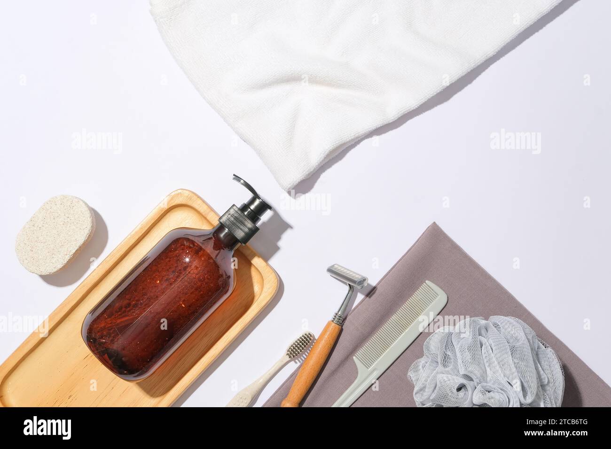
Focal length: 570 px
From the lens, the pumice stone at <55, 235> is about 498mm away.
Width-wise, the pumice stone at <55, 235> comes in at 51mm.
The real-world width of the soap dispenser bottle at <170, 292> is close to 71mm.
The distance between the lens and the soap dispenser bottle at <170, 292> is 462mm.
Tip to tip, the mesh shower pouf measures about 120mm.
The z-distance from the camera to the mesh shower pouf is 446mm.
